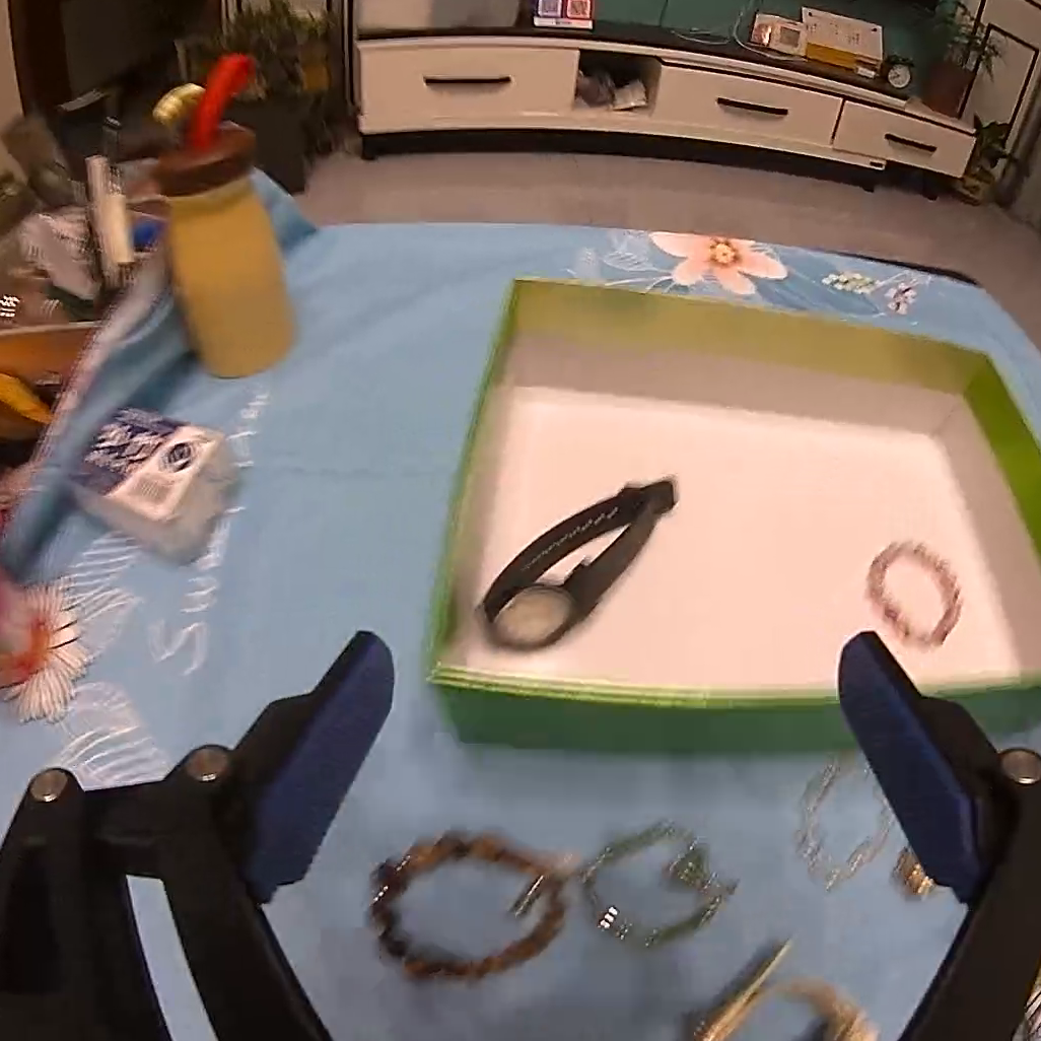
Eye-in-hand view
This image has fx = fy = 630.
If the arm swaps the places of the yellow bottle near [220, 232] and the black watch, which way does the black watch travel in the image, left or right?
Left
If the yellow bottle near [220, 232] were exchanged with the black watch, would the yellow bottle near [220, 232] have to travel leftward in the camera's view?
No
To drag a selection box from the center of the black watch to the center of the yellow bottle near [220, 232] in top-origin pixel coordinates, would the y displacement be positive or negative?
Negative
